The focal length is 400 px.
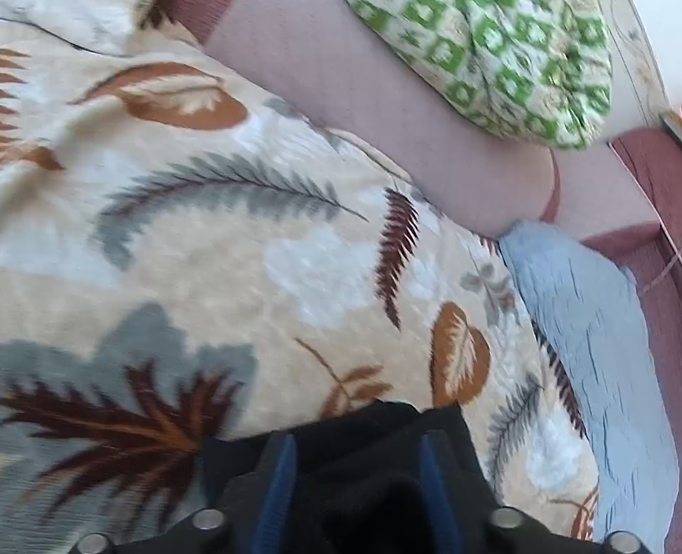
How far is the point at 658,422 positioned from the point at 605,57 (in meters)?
0.614

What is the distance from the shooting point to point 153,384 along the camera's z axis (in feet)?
0.559

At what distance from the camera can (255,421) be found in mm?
199

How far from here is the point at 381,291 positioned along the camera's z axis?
35.3 cm

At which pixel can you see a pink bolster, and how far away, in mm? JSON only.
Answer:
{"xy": [362, 94], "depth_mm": 460}

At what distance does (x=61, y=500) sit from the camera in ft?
0.361

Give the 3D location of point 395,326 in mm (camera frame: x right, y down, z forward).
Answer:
(46, 42, 340)

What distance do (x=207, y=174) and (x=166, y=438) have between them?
18.5 centimetres

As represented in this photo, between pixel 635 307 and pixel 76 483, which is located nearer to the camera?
pixel 76 483

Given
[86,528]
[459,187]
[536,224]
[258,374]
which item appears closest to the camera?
[86,528]

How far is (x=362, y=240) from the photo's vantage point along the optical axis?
0.376 m

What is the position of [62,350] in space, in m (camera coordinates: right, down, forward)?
(-0.125, 0.027, 0.146)

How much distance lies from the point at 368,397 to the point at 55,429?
8.10 inches

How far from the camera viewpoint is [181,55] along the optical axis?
33.1 cm

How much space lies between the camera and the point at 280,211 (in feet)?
1.021

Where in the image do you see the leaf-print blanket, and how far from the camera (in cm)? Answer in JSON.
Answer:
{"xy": [101, 263], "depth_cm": 18.2}

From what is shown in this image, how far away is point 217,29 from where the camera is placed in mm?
361

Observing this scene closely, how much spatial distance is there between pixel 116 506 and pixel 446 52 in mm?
494

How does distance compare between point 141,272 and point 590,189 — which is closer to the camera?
point 141,272
